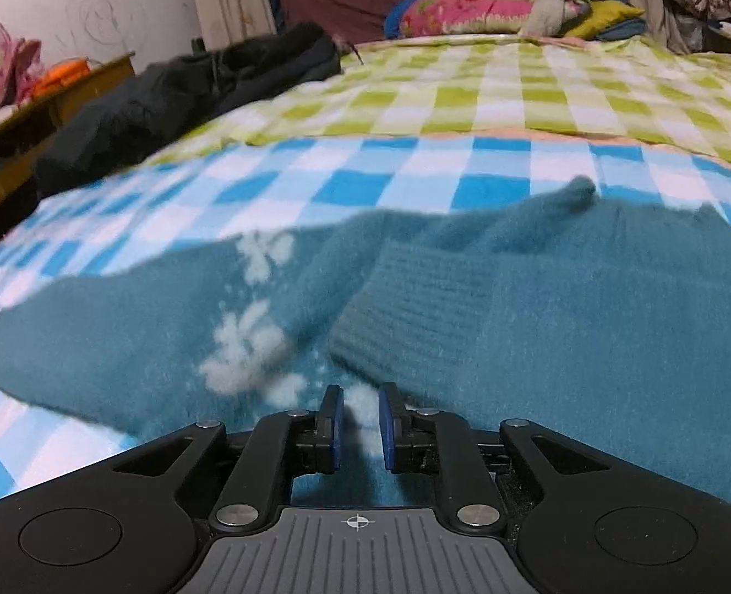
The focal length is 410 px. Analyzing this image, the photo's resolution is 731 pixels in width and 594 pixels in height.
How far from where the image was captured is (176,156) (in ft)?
1.767

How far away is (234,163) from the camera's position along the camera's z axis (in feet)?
1.404

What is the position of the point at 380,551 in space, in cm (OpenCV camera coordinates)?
(0.2, 3.5, 5.0)

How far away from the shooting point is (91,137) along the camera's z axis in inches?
21.88

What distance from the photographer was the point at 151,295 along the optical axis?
23.6cm

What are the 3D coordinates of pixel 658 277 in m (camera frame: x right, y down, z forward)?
(0.155, -0.010, 0.178)

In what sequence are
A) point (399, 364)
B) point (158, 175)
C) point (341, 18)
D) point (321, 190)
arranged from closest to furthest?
1. point (399, 364)
2. point (321, 190)
3. point (158, 175)
4. point (341, 18)

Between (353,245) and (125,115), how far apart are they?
56.0 cm

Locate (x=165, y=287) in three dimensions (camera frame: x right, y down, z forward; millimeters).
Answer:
(-126, -6, 240)

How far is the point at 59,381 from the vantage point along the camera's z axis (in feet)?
0.633

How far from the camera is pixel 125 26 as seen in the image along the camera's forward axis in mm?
1418

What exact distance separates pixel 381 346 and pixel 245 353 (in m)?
0.060

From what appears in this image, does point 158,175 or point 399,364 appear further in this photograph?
point 158,175

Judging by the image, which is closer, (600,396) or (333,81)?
(600,396)

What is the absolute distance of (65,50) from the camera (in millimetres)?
1182

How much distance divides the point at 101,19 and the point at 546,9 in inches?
73.97

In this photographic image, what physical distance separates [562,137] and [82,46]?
196.0cm

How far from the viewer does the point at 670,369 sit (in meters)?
0.139

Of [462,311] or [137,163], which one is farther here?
[137,163]

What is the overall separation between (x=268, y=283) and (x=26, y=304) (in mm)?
261

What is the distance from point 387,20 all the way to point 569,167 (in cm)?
163.8

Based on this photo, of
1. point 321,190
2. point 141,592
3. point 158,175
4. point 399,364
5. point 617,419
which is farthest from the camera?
point 158,175

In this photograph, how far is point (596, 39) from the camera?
3.565 ft
